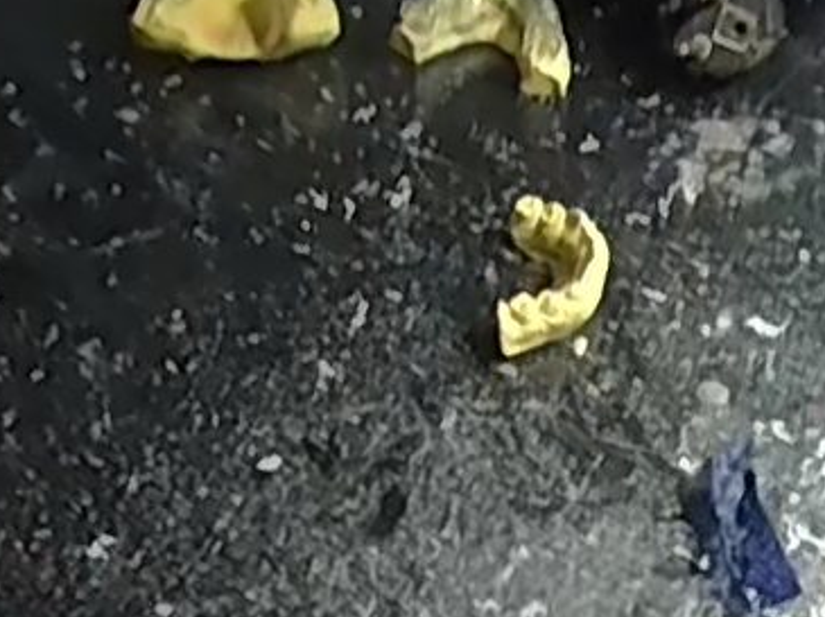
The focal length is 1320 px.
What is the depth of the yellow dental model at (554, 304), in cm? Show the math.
Edges: (537, 195), (513, 358)
True span ≈ 4.6 cm
Span in the image = √((537 - 513)² + (358 - 195)²) = 165 px
Depth = focal length · true span / span in the image = 1320 · 4.6 / 165 = 36.8 cm
